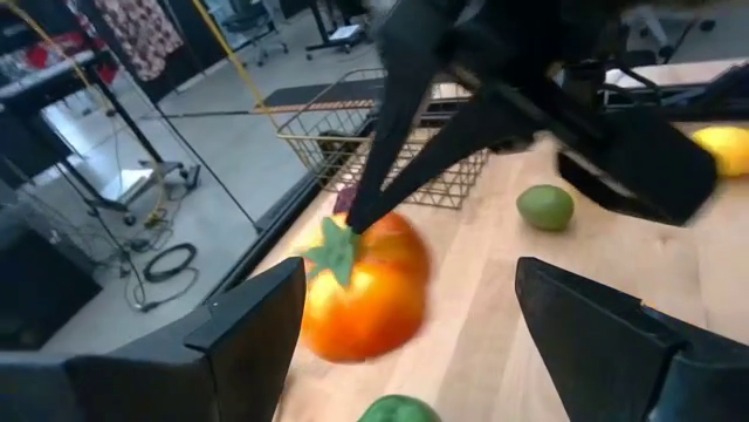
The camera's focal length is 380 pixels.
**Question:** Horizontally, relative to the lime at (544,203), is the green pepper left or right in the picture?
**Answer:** Left.

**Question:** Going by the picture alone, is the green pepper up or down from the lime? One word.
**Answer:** Down.

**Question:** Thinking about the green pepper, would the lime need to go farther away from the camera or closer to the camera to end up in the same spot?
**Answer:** Closer.

